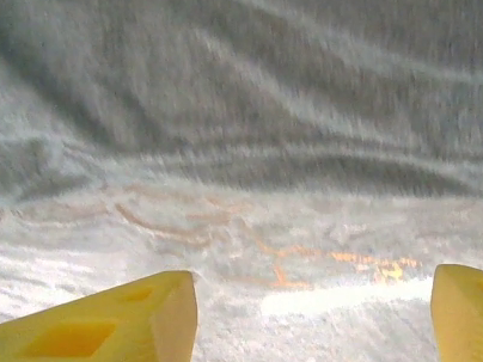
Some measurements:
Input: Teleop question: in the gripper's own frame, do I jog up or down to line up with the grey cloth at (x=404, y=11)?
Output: up
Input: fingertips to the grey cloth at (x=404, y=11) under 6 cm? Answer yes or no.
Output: no
